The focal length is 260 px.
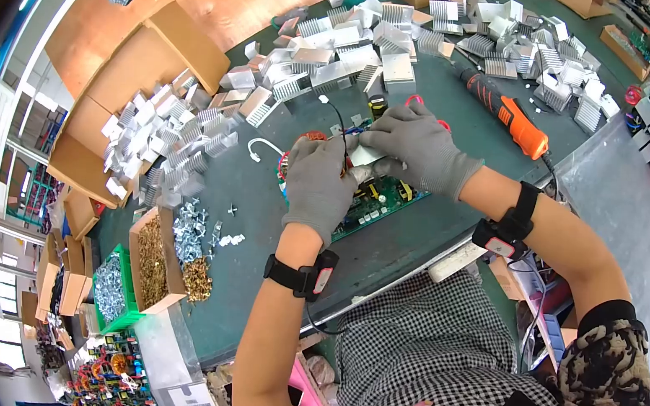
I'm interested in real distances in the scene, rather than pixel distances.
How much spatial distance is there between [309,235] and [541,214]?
249 mm

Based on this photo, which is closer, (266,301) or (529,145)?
(266,301)

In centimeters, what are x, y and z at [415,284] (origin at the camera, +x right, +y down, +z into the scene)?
(19.9, 18.0, 52.4)

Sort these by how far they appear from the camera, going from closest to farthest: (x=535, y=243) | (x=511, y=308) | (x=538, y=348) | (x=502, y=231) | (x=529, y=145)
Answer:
1. (x=535, y=243)
2. (x=502, y=231)
3. (x=529, y=145)
4. (x=538, y=348)
5. (x=511, y=308)

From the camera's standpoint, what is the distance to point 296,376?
704 mm

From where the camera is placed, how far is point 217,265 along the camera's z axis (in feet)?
1.433

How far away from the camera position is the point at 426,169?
0.849 ft

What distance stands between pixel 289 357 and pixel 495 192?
11.48 inches

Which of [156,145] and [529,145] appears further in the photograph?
[156,145]

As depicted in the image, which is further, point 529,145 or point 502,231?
point 529,145

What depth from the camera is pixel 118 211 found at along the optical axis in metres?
0.643

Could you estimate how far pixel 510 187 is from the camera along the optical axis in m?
0.226

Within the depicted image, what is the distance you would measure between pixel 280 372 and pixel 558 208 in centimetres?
35.4

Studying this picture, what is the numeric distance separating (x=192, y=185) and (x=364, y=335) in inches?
19.09

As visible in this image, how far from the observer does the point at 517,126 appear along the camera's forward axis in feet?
1.023

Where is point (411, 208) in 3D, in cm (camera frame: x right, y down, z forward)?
(12.4, 0.8, 35.5)

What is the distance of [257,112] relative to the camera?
455 mm

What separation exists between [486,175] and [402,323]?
36.1 centimetres

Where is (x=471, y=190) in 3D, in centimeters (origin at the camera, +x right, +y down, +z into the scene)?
(15.5, -1.5, 24.2)

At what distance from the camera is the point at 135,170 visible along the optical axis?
2.078ft

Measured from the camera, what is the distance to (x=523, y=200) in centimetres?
21.2

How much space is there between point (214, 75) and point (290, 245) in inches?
22.06

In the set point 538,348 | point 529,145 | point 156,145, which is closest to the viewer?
point 529,145
